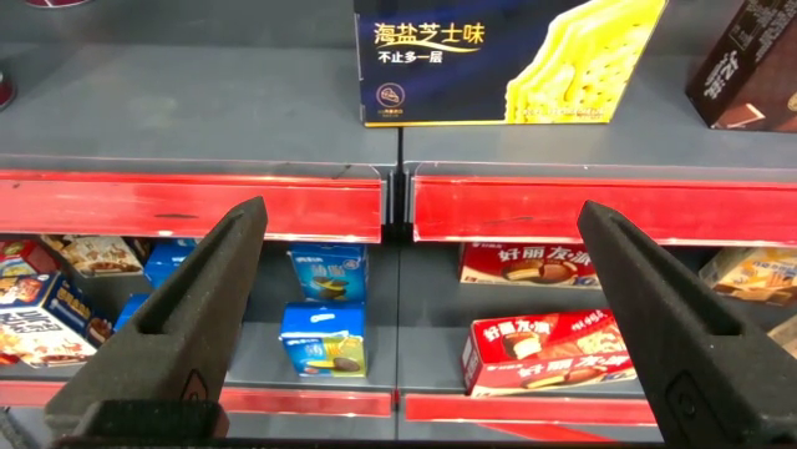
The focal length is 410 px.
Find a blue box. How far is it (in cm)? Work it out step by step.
Position in the image: (330, 263)
Opposite edges: (297, 273), (366, 273)
Span in pixels = 366 - 297 = 69 px
Real span ≈ 10.4 cm
Distance = focal length · real span / span in pixels = 410 · 10.4 / 69 = 61.8 cm
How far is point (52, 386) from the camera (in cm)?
59.3
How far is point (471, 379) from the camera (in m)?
0.550
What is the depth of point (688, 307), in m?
0.085
